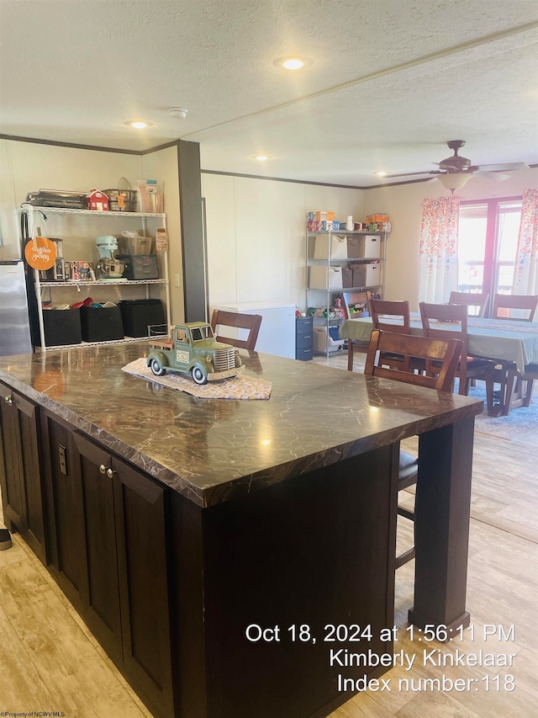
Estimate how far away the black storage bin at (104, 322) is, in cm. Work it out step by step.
Edges: (80, 324), (122, 324)
Real size ≈ 34.8 cm
Size in pixels = 122 − 80 = 42 px
Focal length ≈ 510 px
Depth = focal length × real size ÷ size in pixels = 510 × 34.8 ÷ 42 = 422.6 cm
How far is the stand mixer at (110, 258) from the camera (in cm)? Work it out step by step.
Edges: (110, 235), (110, 279)
Real size ≈ 37.1 cm
Size in pixels = 279 − 235 = 44 px
Depth = focal length × real size ÷ size in pixels = 510 × 37.1 ÷ 44 = 430.0 cm
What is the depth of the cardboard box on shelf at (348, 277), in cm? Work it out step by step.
Edges: (347, 267), (347, 288)
Real size ≈ 29.6 cm
Size in pixels = 288 − 267 = 21 px
Depth = focal length × real size ÷ size in pixels = 510 × 29.6 ÷ 21 = 718.9 cm
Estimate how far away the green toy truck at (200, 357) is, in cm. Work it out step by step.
Edges: (150, 345), (243, 365)
Real size ≈ 36.1 cm
Size in pixels = √((243 − 150)² + (365 − 345)²) = 95 px
Depth = focal length × real size ÷ size in pixels = 510 × 36.1 ÷ 95 = 193.8 cm
